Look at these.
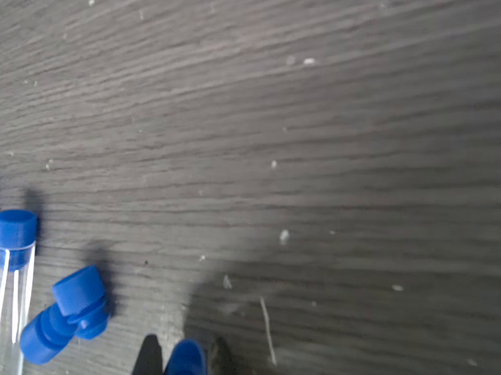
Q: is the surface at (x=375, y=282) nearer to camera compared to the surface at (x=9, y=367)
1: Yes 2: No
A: 1
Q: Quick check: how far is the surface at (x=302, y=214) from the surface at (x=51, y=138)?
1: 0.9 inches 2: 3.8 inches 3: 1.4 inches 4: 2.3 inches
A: 2
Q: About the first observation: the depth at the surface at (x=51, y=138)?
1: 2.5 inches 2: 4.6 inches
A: 2
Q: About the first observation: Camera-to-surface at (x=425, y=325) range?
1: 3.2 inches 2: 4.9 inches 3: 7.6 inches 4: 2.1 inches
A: 1
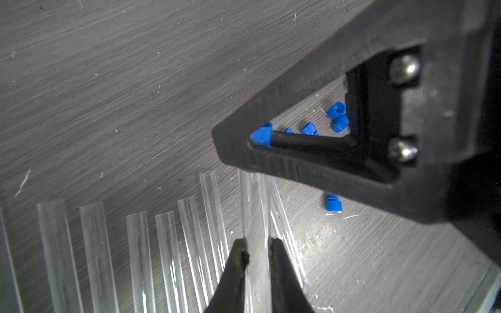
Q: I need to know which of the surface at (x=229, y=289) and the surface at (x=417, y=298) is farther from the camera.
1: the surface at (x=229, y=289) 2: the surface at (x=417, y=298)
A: 2
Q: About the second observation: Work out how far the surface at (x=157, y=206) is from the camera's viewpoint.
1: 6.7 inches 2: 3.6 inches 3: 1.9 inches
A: 1
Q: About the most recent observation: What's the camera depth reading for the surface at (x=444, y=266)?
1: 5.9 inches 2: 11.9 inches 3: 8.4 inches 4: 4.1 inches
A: 3
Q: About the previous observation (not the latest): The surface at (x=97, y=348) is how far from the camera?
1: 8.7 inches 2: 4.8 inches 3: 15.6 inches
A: 2
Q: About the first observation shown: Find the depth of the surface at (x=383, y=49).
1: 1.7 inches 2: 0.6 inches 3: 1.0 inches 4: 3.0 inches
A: 4
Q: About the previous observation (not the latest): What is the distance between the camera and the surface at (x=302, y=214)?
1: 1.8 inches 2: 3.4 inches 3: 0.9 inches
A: 2
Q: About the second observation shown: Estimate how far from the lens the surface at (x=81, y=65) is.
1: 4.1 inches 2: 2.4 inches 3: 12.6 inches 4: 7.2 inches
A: 4
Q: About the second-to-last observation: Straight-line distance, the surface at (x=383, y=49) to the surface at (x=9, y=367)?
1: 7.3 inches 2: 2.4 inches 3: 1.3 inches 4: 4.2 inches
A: 1
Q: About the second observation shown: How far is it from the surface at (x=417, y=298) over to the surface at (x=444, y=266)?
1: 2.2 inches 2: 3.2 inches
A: 1
